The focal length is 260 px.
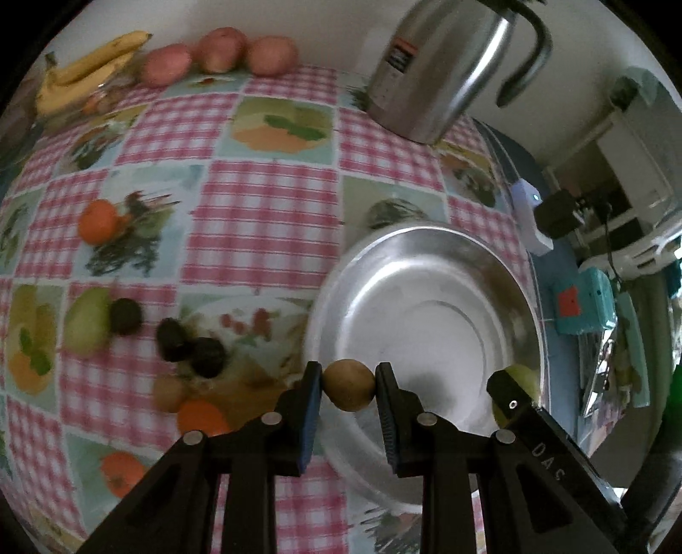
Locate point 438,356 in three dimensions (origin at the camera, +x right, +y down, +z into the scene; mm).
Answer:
(79, 48, 209)

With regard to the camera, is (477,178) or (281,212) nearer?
(281,212)

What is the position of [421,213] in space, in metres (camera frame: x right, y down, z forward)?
(0.076, -0.086, 0.245)

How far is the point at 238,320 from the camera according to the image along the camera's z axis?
0.563 feet

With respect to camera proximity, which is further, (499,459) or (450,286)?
(450,286)

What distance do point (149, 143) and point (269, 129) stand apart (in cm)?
13.4

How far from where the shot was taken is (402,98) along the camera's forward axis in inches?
9.05

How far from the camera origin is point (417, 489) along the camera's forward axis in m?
0.154

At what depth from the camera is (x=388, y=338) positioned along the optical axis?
199mm

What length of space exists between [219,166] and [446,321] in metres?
0.250

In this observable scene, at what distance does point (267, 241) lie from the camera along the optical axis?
7.57 inches

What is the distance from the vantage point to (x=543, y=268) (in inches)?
11.67

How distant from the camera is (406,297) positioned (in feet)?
0.696

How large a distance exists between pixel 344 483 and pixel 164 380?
0.143m

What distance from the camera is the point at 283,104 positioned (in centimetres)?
23.8

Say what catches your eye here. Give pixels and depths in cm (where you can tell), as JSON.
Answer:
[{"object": "steel bowl", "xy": [426, 272], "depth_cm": 22.3}, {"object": "steel thermos jug", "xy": [431, 72]}, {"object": "mango", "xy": [526, 376], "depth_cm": 14.1}, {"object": "brown kiwi", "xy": [348, 385], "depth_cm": 10.5}]

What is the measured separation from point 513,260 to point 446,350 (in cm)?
16.3

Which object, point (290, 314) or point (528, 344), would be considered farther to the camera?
point (528, 344)
